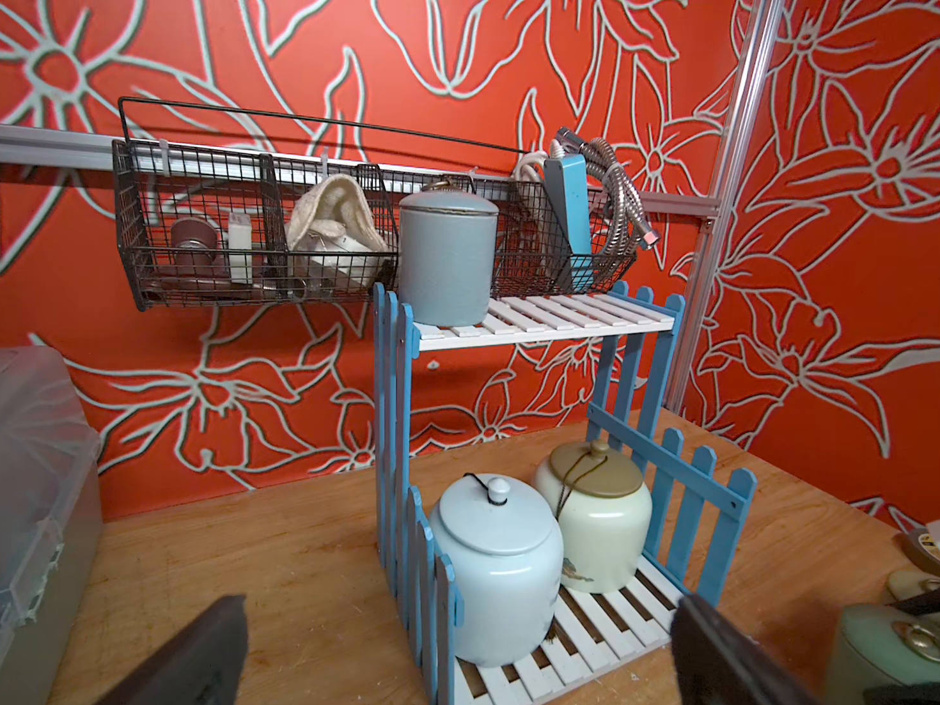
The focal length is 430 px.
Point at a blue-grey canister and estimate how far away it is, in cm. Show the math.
Pixel: (449, 219)
Edges: (400, 253), (493, 259)
Apparent size = sqrt((493 - 400)**2 + (259 - 253)**2) = 93 px
Physical size ~ 7.2 cm
Distance = focal length * physical size / apparent size = 430 * 7.2 / 93 = 33.3 cm
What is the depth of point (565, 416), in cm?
85.7
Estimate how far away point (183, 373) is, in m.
0.520
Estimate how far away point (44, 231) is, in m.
0.422
